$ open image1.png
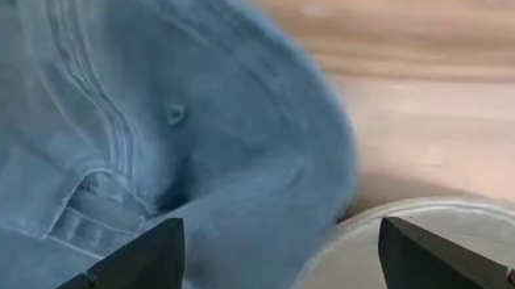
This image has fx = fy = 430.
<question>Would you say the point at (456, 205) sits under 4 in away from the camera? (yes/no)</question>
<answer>no</answer>
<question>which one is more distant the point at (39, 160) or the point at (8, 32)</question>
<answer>the point at (39, 160)</answer>
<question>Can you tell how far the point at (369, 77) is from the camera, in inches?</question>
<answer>5.4 in</answer>
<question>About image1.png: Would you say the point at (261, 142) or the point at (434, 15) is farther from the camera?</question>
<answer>the point at (261, 142)</answer>
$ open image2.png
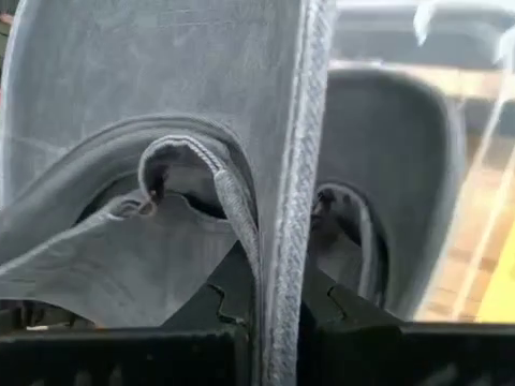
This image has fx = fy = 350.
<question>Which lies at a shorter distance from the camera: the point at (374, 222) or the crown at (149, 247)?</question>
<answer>the crown at (149, 247)</answer>
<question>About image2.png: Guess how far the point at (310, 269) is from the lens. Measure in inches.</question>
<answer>3.3 in</answer>
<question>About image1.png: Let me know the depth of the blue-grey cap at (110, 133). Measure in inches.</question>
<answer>6.5 in</answer>
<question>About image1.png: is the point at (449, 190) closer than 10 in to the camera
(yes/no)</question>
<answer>yes</answer>
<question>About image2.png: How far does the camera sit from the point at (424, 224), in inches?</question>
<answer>7.0 in</answer>
